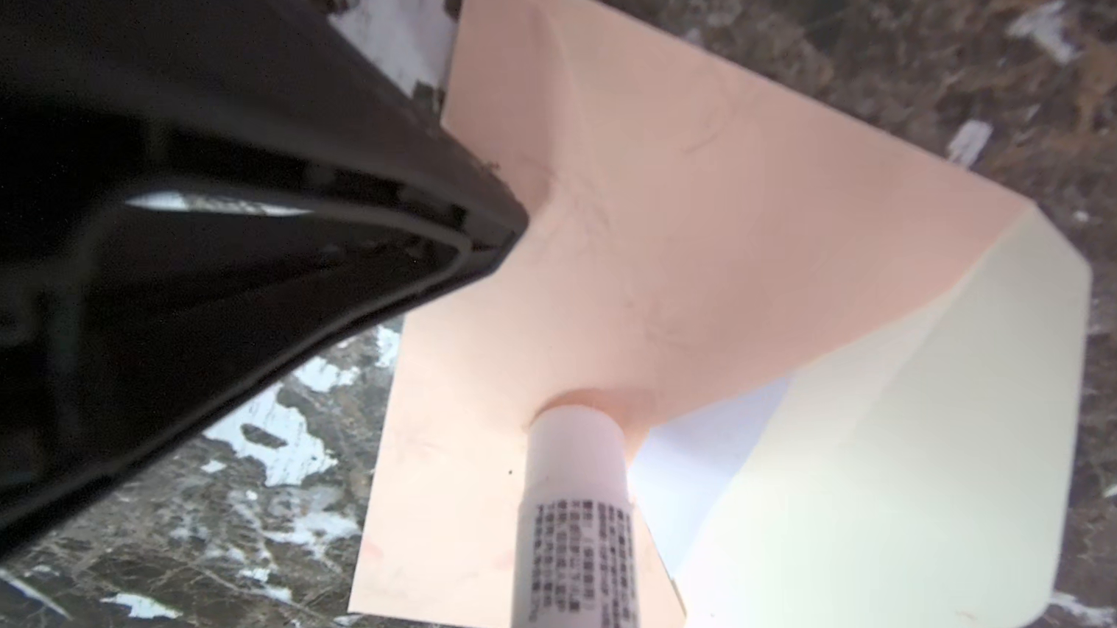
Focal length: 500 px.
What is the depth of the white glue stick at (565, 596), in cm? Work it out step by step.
Physical size ≈ 2.3 cm
Endpoints: (512, 596), (638, 596)
Size in the image = 638 - 512 = 126 px
Distance from the camera = focal length * physical size / size in the image = 500 * 2.3 / 126 = 9.1 cm
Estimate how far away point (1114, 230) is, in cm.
10.3
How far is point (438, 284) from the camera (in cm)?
8.6
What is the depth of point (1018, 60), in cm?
8.6
